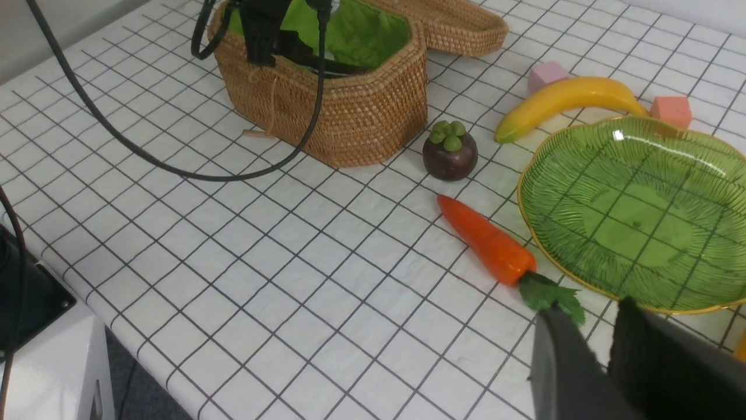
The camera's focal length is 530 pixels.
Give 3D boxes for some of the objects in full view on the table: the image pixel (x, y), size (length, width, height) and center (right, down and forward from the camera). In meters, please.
orange carrot: [503, 257], [0.127, 0.036, 0.037], [0.108, 0.031, 0.542] m
purple mangosteen: [450, 153], [0.060, 0.041, 0.061], [0.088, -0.059, 0.601] m

